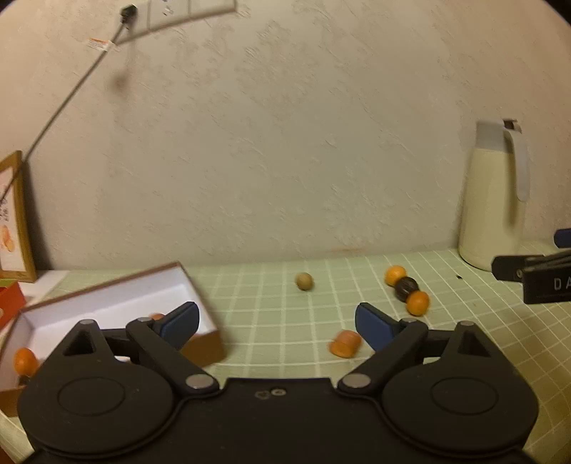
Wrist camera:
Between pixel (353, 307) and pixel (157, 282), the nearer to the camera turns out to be pixel (353, 307).
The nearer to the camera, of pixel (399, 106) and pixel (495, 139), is pixel (495, 139).
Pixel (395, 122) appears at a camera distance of 0.414 m.
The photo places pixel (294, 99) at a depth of 0.409 m.
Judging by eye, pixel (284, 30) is 0.360 m from the camera.
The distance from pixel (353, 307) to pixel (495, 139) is 0.366 m.
